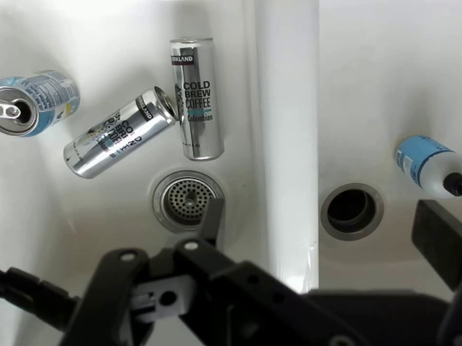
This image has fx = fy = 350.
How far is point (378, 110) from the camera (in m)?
0.56
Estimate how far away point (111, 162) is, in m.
0.51
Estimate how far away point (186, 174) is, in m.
0.55
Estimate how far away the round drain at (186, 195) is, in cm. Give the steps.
Physical span: about 10.9 cm
Opposite edges: (162, 224), (204, 174)
Span in pixels = sqrt((204 - 162)^2 + (224 - 174)^2) = 65 px
Distance from the camera = focal length * physical span / span in pixels = 350 * 10.9 / 65 = 58.7 cm
